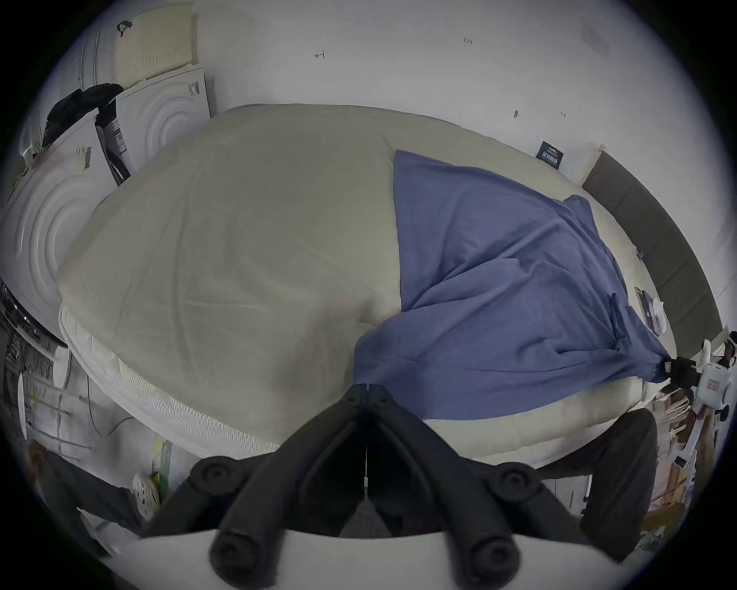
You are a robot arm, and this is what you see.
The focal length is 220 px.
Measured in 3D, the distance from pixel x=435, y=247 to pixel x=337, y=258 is 12cm.
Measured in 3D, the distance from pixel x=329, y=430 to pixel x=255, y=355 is 12cm.
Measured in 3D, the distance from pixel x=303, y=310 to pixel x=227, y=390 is 10cm.
